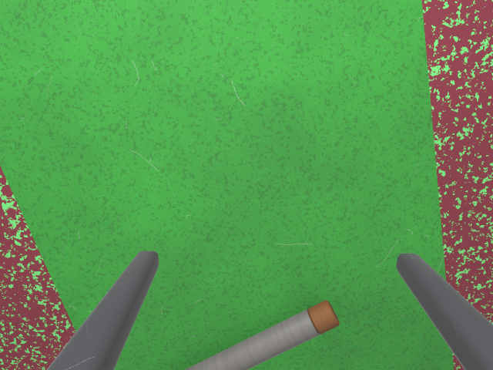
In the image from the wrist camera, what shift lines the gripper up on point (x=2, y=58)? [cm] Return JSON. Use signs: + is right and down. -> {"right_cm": -13.0, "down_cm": -6.6}
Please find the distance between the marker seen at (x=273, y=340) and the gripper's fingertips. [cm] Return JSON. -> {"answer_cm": 10.9}
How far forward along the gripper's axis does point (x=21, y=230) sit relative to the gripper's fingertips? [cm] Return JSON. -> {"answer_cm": 7.3}
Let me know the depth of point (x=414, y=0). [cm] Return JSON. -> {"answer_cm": 17.4}
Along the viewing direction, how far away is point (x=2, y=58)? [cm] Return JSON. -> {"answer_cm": 17.7}
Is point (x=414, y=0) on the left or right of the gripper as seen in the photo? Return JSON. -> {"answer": "right"}
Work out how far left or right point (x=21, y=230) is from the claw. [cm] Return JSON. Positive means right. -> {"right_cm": -13.7}
